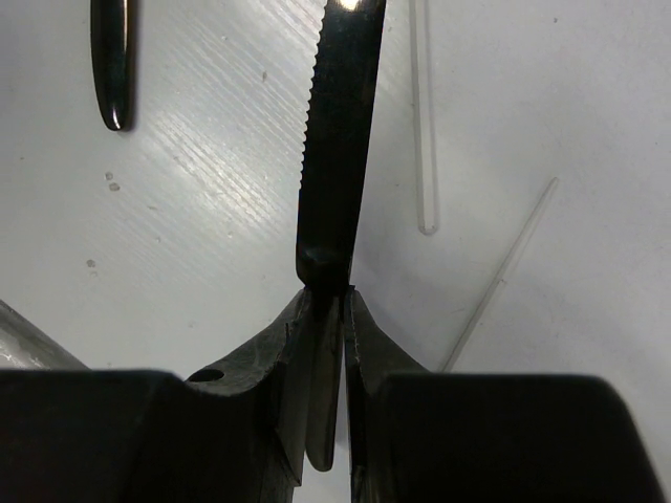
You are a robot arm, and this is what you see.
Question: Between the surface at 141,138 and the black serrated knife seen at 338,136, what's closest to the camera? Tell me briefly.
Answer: Pretty sure it's the black serrated knife seen at 338,136.

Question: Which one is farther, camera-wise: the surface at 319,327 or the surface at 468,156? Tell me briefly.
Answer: The surface at 468,156 is the more distant one.

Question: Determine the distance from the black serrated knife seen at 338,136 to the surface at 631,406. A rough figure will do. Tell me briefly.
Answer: Roughly 19 cm in a straight line.

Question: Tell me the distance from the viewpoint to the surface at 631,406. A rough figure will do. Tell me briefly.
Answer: Roughly 20 cm from the viewpoint.

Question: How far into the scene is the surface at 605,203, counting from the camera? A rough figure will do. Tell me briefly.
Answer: Depth: 18 cm.

